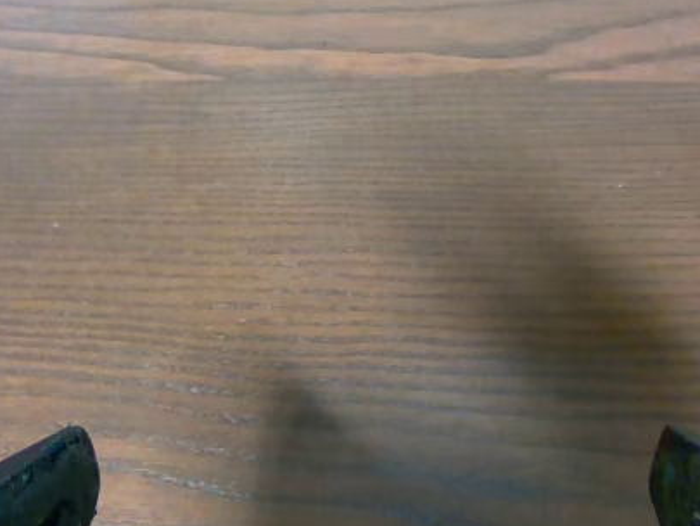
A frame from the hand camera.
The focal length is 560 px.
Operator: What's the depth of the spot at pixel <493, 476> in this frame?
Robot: 14.7 centimeters
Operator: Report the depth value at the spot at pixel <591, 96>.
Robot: 22.2 centimeters
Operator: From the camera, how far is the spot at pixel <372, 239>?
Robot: 19.2 centimeters
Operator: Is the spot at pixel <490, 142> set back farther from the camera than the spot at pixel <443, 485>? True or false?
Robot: True
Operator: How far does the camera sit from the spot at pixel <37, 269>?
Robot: 19.6 centimeters
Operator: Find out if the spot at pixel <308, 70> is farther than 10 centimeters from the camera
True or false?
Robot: True
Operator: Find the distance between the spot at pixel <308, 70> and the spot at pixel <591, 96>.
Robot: 11.8 centimeters
